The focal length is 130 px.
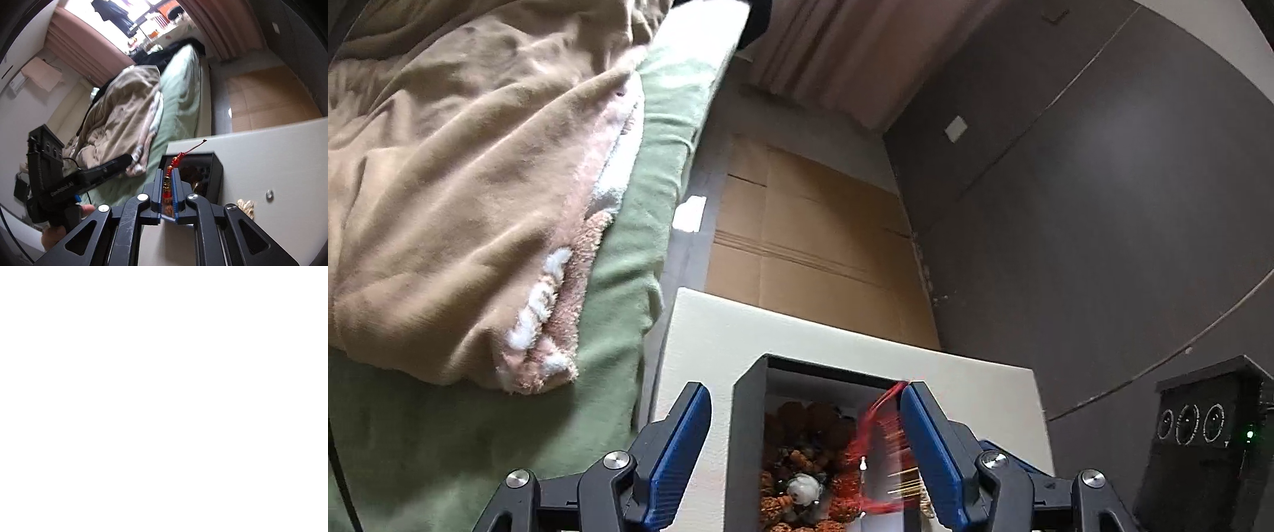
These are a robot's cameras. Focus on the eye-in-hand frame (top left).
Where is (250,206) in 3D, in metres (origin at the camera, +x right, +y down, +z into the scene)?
(0.133, 0.102, 0.144)

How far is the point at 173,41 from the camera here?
1162 mm

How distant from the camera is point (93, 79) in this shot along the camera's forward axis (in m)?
1.80

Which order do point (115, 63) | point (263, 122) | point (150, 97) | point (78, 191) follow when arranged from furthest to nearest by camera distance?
point (115, 63) → point (263, 122) → point (150, 97) → point (78, 191)

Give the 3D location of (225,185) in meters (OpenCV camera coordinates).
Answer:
(0.105, 0.078, 0.192)

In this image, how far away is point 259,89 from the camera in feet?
2.32

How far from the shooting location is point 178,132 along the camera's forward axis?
41.5 cm

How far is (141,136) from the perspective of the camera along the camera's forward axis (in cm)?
39.2

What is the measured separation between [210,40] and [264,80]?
0.70m

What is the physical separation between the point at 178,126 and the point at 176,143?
118mm

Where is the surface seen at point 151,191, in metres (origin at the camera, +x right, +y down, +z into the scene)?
(-0.011, 0.039, 0.090)

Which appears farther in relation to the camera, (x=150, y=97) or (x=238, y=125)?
(x=238, y=125)

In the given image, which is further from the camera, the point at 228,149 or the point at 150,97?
the point at 150,97

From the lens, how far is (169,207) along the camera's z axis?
0.666 ft

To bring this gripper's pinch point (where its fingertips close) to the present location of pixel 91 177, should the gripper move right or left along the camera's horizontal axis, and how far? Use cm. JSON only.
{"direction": "left", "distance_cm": 7.8}

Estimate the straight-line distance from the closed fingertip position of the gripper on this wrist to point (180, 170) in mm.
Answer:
110

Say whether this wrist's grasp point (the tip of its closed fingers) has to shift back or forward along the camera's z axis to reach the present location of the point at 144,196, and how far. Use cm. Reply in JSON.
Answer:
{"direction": "back", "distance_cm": 4.9}

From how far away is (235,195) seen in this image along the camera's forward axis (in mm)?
172

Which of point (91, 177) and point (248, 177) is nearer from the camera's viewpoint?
point (91, 177)

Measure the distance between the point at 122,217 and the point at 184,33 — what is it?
1.63 metres

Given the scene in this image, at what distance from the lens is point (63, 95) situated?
1597 millimetres

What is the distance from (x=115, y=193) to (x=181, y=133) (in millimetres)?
301

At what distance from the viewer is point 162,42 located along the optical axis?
1.20 m

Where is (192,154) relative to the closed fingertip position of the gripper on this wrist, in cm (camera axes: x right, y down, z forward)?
(4.3, -1.3, 7.8)

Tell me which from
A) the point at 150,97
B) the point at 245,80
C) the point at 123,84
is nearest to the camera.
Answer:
the point at 150,97

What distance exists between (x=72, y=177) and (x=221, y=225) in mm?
132

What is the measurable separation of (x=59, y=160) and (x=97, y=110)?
25.02 inches
